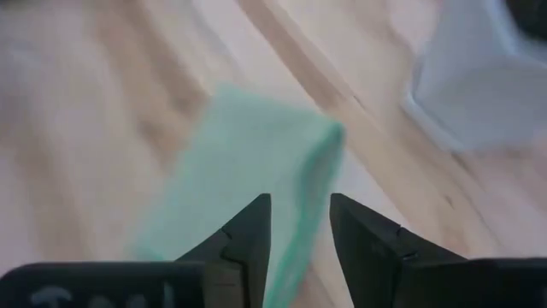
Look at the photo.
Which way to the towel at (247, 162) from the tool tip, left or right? Left.
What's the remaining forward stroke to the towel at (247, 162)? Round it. About 16 cm.
